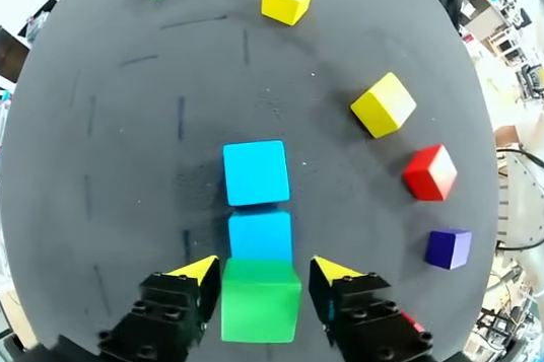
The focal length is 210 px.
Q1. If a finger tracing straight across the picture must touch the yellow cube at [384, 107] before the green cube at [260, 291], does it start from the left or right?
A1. Right.

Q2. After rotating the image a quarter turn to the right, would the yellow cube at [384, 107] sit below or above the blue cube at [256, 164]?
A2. Below.

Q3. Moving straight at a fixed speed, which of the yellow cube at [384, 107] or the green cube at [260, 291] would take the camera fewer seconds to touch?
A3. The green cube.

